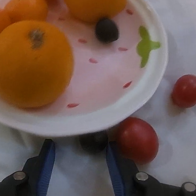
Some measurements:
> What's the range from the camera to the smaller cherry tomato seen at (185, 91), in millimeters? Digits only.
135
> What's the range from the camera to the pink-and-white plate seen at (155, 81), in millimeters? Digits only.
128
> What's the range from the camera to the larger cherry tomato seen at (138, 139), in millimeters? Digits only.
113
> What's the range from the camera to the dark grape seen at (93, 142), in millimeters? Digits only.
116
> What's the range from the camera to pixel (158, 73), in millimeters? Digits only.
131
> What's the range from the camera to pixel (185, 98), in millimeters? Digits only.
135
